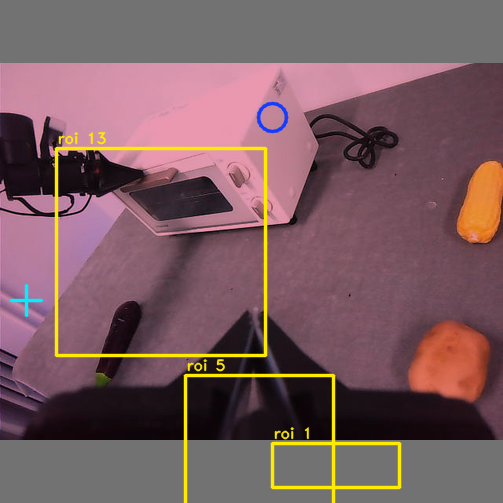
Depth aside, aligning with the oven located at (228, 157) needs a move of 4.3cm left and 1.0cm up.
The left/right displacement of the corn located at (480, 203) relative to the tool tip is 27.4cm right.
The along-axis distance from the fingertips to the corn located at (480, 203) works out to 31.2cm.
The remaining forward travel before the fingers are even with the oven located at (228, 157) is 42.6cm.
